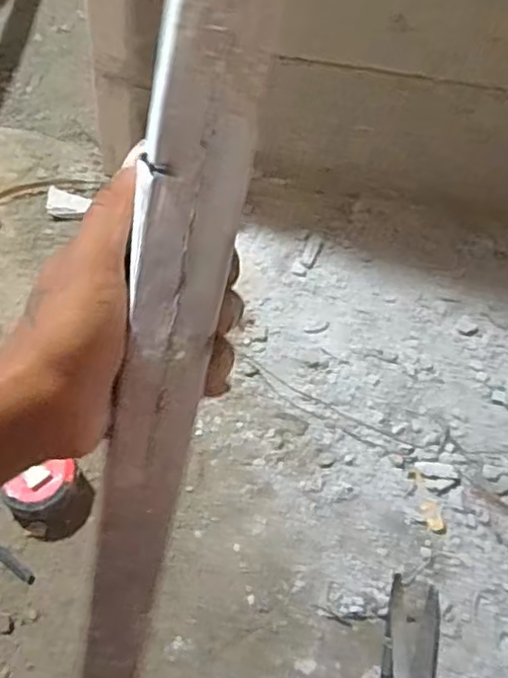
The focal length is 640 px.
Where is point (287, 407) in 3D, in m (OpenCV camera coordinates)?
(0.031, 0.071, 0.675)

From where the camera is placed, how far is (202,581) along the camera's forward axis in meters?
0.575

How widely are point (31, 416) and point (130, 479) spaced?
0.201ft

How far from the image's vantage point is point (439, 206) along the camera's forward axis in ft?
2.618

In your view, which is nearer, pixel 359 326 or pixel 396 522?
pixel 396 522

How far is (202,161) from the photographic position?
22.9 cm

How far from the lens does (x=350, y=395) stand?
0.692m

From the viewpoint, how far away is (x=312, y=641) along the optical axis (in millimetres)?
571

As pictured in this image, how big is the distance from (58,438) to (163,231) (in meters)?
0.099

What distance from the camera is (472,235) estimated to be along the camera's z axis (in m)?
0.809

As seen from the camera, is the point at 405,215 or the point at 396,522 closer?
the point at 396,522

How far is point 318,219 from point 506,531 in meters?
0.392

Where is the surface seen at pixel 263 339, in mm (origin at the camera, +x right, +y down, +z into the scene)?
(7, 1, 711)

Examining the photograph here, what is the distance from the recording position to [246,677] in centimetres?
54.7

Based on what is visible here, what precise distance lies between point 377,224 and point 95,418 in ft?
1.958

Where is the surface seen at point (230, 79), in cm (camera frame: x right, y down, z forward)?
(-0.9, -8.6, 21.7)

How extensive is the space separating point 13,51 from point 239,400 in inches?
31.11

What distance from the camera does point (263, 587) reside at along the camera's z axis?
584mm

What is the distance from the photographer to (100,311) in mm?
243
